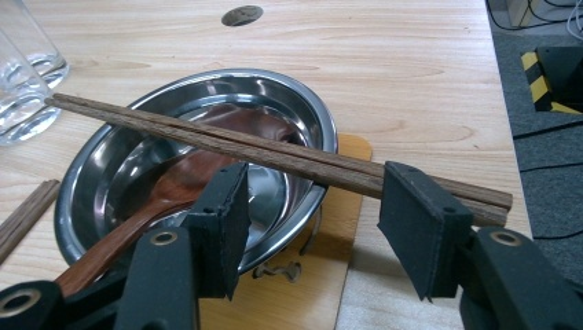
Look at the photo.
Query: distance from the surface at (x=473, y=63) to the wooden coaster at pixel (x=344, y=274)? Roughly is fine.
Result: The straight-line distance between the surface at (x=473, y=63) and the wooden coaster at pixel (x=344, y=274) is 8 in.
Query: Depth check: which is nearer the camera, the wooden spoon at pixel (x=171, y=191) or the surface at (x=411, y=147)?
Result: In the depth comparison of the wooden spoon at pixel (x=171, y=191) and the surface at (x=411, y=147), the closer one is the wooden spoon at pixel (x=171, y=191).
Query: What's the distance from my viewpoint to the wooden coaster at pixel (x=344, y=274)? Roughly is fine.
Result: Along the camera's viewing axis, the wooden coaster at pixel (x=344, y=274) is 6 in out.
